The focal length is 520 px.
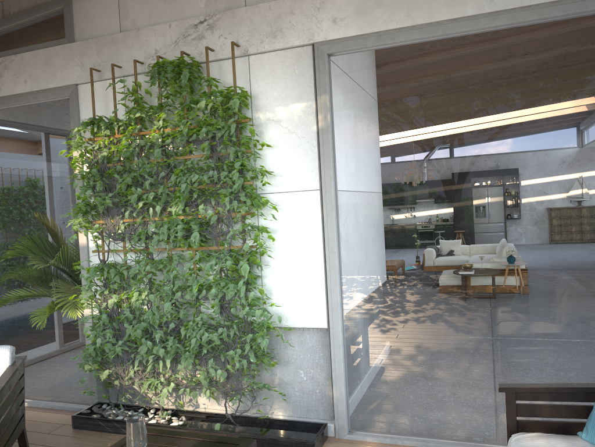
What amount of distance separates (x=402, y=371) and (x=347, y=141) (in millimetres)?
1547

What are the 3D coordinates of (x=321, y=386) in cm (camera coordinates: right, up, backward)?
(17, -114, -361)

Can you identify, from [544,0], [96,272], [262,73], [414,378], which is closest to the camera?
[544,0]

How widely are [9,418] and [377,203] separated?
266 centimetres

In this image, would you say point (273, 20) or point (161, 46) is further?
point (161, 46)

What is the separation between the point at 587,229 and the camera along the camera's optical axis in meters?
2.96

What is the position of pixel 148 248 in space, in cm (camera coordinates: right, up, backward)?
(-110, -18, -379)

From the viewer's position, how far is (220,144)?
3.71 m

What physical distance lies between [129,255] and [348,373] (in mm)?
1904

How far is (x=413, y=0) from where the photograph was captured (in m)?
3.17

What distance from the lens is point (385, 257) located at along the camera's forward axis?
3360mm

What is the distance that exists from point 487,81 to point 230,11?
180cm

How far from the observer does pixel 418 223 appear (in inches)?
129

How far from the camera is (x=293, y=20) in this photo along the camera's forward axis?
3441mm

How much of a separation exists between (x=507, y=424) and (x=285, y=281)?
162cm

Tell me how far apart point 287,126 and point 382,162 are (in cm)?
70

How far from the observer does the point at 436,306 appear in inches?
128

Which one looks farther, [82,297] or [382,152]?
[82,297]

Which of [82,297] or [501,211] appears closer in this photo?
[501,211]

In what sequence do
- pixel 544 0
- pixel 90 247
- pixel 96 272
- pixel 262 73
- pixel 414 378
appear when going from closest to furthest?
1. pixel 544 0
2. pixel 414 378
3. pixel 262 73
4. pixel 96 272
5. pixel 90 247

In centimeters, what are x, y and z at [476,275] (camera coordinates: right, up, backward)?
(110, -32, -317)

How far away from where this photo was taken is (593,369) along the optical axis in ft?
9.77

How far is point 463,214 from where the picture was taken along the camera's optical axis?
3.18m
